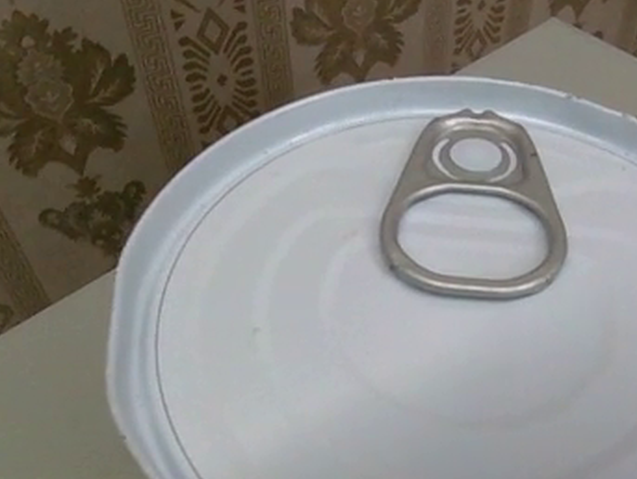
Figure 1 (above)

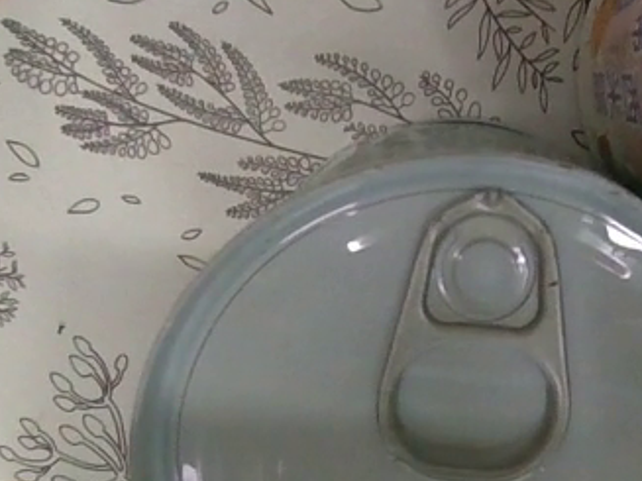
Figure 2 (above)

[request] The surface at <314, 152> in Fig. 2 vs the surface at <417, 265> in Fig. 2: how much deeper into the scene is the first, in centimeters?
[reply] The surface at <314, 152> in Fig. 2 is farther by 6.1 centimeters.
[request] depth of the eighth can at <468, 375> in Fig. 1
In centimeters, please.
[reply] Looks like 6.9 centimeters.
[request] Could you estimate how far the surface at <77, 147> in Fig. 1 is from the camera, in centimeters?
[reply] Roughly 33.1 centimeters from the viewpoint.
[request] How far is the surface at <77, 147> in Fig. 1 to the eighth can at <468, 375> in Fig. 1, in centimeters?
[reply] ~29.2 centimeters
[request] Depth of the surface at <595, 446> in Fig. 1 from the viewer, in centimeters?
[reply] Somewhere near 6.2 centimeters.
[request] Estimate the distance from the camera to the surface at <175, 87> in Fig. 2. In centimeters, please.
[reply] 14.1 centimeters or so.
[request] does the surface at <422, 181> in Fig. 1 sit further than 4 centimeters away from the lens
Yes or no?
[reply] yes
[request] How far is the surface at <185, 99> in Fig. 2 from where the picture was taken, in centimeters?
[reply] Looks like 14.1 centimeters.
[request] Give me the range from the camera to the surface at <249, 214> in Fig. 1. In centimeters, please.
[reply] 8.6 centimeters or so.
